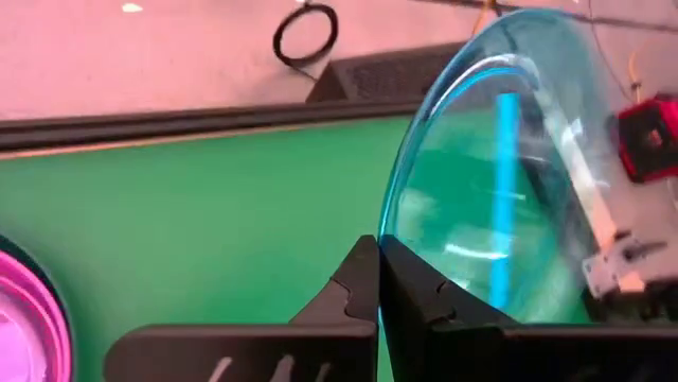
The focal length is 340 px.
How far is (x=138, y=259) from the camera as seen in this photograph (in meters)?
0.287

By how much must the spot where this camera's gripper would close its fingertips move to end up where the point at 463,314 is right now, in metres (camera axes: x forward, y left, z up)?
(-0.050, -0.011, -0.002)

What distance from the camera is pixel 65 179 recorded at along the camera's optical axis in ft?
0.926

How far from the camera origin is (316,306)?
6.3 cm

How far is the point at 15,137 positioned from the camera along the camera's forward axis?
26.9 centimetres

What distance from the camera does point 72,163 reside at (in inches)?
11.32

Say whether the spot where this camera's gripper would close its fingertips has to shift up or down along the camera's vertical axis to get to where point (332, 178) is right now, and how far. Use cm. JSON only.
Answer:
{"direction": "up", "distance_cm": 3.7}

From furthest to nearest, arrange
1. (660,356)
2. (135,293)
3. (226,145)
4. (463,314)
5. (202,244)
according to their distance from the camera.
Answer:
(226,145), (202,244), (135,293), (463,314), (660,356)

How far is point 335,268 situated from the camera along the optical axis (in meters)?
0.355

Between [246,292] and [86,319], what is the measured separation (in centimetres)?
12.1

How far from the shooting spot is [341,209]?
37.8cm

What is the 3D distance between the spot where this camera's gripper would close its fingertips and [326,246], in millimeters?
253

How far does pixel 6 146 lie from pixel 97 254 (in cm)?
11.1

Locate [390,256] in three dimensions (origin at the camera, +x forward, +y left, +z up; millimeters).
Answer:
(87, -12, -15)

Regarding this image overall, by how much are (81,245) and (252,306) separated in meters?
0.148

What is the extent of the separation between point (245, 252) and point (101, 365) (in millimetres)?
136

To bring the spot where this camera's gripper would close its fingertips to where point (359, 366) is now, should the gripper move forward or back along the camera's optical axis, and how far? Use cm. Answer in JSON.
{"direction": "back", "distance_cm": 7.3}

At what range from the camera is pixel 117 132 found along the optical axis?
301mm

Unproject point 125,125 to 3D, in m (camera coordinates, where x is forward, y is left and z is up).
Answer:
(0.303, 0.193, 0.062)

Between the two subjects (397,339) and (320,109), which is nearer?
(397,339)

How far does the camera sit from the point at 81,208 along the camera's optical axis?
0.922ft

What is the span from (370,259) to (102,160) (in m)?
0.308

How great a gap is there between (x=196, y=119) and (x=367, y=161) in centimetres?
19.1

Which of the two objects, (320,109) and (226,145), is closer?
(226,145)

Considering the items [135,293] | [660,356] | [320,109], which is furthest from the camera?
[320,109]

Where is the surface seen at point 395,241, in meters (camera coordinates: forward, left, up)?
(0.098, -0.015, -0.013)

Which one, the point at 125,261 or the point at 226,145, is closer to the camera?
the point at 125,261
